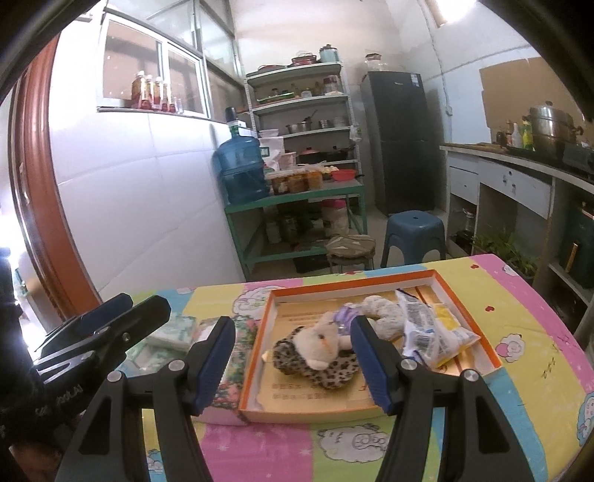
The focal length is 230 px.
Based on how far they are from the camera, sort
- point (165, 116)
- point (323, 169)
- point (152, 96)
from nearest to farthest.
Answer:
point (152, 96)
point (165, 116)
point (323, 169)

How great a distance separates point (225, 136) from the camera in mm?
1356

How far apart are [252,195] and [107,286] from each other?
1006mm

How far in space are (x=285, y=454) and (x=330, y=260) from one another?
97.8 cm

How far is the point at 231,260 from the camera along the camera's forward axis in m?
1.327

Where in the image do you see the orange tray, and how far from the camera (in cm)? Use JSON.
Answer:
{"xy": [469, 321], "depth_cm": 23.9}

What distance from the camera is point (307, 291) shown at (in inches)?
15.43

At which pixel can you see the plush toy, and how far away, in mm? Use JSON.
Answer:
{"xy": [316, 353], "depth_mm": 231}

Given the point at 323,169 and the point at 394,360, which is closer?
the point at 394,360

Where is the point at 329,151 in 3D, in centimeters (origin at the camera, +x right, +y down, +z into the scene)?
(36.8, -111.0, 216.0)

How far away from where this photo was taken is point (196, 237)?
975 millimetres

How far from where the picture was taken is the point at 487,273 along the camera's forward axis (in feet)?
1.135

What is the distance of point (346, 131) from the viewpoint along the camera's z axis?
2148mm

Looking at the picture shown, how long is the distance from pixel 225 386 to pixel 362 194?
3.926 ft

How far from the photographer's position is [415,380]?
0.064m

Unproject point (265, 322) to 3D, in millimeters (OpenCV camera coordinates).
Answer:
(-43, 96, 335)

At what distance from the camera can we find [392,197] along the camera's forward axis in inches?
81.07

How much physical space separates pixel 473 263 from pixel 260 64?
2.842 meters

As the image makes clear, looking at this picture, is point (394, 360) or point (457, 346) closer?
point (394, 360)
